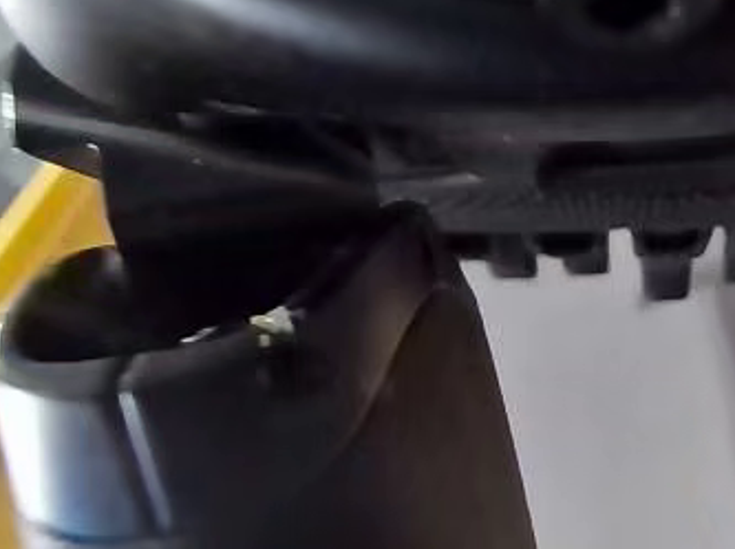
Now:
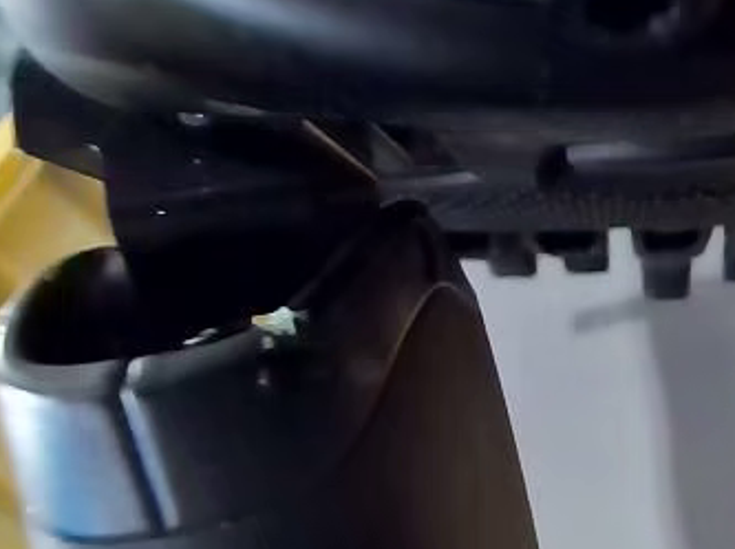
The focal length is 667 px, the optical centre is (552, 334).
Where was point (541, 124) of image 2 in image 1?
on the gripper
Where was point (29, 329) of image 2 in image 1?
on the gripper
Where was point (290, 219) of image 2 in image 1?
on the gripper
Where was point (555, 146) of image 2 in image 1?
on the gripper
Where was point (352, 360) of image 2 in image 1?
on the gripper
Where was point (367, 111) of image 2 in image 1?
on the gripper
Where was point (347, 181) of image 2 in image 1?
on the gripper
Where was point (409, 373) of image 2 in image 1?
on the gripper
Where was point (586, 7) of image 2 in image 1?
on the gripper
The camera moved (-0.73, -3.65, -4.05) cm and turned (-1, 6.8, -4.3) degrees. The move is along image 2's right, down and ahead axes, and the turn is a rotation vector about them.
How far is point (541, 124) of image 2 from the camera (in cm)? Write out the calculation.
In image 1: it moves with the camera, so can't triangulate
Estimated depth ~ 6.0 cm
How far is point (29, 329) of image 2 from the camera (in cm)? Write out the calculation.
In image 1: it moves with the camera, so can't triangulate
Estimated depth ~ 6.3 cm
